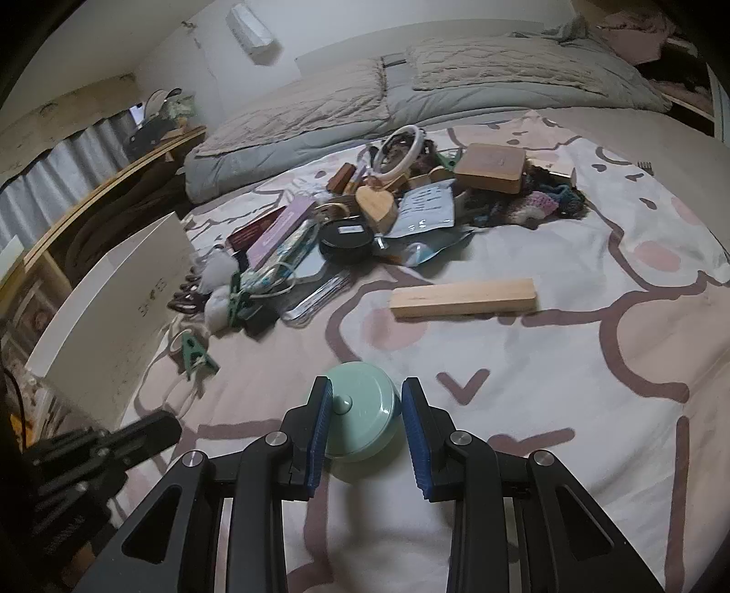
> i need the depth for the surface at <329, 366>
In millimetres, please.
174 millimetres, roughly.
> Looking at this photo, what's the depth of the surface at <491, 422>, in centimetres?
Somewhere near 11.8 centimetres.
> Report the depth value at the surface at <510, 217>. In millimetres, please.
I'd estimate 219 millimetres.
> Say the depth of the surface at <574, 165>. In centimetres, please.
About 25.0 centimetres from the camera.
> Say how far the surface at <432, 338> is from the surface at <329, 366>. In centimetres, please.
They're about 6.7 centimetres apart.
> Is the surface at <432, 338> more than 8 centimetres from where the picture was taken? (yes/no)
Yes.
